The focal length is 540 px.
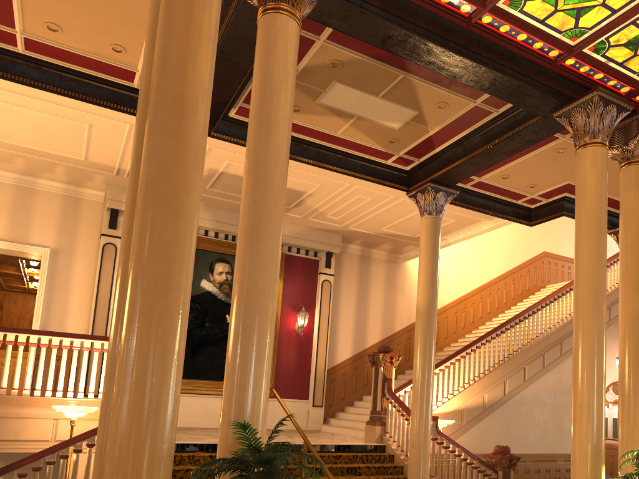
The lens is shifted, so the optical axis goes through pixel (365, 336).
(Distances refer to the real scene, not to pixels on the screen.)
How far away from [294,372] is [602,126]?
28.1 ft

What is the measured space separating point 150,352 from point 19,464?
4.31 m

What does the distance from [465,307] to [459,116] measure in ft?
29.3

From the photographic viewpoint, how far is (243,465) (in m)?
3.33

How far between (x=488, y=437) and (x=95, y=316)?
8317mm

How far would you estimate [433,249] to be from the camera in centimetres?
900

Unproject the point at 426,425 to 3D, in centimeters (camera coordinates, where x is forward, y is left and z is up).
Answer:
(866, -105, -143)

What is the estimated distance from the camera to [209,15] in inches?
128

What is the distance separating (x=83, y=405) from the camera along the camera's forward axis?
7.49 metres

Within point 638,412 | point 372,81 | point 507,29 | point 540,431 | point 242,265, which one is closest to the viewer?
point 242,265

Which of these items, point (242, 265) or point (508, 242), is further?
point (508, 242)

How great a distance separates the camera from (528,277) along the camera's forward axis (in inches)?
680

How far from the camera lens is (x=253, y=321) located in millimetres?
4085

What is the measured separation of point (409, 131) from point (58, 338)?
18.7ft

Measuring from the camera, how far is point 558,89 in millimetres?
6356

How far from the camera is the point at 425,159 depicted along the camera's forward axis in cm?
878

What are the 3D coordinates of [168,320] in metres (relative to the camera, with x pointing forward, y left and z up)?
(2.99, 1.07, 0.09)

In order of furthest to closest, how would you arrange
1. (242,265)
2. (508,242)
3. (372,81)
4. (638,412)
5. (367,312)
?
(508,242)
(367,312)
(372,81)
(638,412)
(242,265)

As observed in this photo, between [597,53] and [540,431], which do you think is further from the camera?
[540,431]

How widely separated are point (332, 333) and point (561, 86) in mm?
8477

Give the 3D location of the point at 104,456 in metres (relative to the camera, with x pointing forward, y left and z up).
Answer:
(3.57, 1.68, -0.79)

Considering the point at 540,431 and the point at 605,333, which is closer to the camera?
the point at 605,333

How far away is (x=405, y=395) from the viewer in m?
10.1
